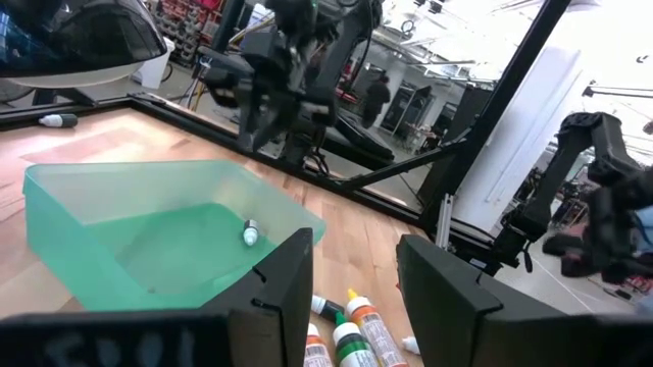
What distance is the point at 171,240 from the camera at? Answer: About 36.6cm.
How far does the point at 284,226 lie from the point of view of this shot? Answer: About 44.5cm.
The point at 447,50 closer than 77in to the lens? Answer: No.
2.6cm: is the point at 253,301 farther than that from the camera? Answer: Yes.
